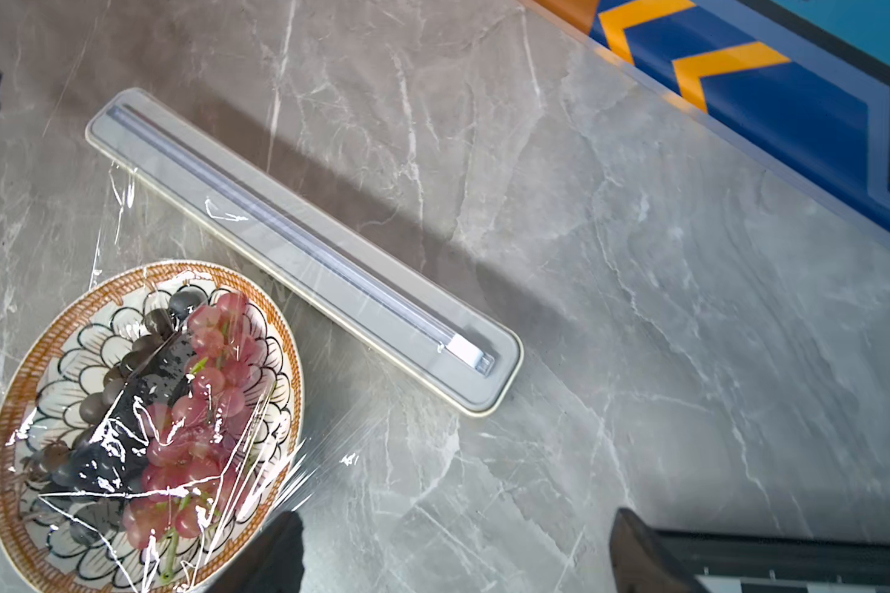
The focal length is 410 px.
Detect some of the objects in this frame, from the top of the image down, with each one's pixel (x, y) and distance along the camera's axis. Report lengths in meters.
- plastic wrap dispenser: [471, 360], 0.243 m
- dark grape bunch: [157, 461], 0.248 m
- red grape bunch: [193, 475], 0.253 m

